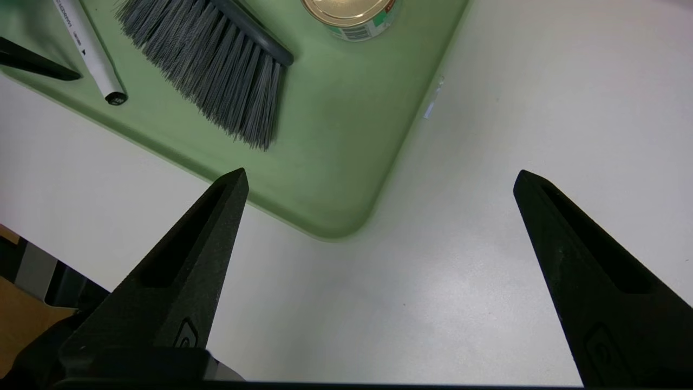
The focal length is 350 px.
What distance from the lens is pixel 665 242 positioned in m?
0.221

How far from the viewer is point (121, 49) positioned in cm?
29.4

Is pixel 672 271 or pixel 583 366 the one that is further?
pixel 672 271

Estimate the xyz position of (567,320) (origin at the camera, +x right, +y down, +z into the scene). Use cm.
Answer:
(5.3, 3.0, 8.4)

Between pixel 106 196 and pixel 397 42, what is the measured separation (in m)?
0.280

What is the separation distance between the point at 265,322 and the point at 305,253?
69mm

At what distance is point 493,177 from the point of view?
0.240m

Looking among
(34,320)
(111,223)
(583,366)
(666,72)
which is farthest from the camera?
(34,320)

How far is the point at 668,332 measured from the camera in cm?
6.1

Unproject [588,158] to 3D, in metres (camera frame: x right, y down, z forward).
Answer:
(0.156, -0.025, 0.227)

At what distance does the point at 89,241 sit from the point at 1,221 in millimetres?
103

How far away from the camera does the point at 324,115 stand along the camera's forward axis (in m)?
0.262

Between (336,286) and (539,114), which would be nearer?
(539,114)

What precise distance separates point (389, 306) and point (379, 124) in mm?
135

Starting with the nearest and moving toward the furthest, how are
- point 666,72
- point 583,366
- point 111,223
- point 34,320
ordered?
point 583,366, point 666,72, point 111,223, point 34,320

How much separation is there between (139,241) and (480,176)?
11.29 inches

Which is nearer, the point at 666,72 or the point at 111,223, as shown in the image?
the point at 666,72

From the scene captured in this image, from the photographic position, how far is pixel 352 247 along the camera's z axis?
26.5 cm

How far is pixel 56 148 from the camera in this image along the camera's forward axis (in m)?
0.319

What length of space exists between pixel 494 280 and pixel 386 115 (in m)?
0.139

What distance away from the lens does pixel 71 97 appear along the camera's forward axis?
1.014 feet

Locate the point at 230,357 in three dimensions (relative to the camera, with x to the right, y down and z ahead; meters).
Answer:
(-0.100, 0.135, 0.294)

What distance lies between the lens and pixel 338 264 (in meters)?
0.268
